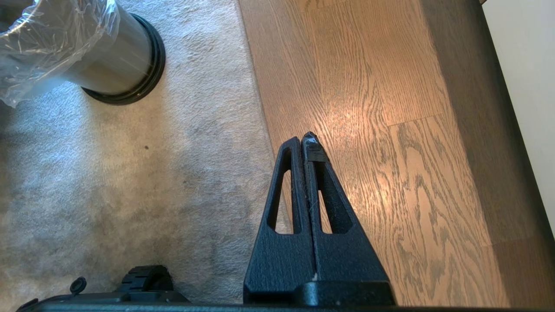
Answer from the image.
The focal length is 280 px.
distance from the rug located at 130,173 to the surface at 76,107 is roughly 22.0 centimetres
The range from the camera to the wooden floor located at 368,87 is 64.1 centimetres.
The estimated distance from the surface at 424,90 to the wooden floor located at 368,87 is 12.6 centimetres.
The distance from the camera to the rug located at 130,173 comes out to 66.7 centimetres.
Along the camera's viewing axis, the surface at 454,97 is 62.4 centimetres out.
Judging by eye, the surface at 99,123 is 67.9 centimetres from the camera.
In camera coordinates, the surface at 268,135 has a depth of 65.0 centimetres.
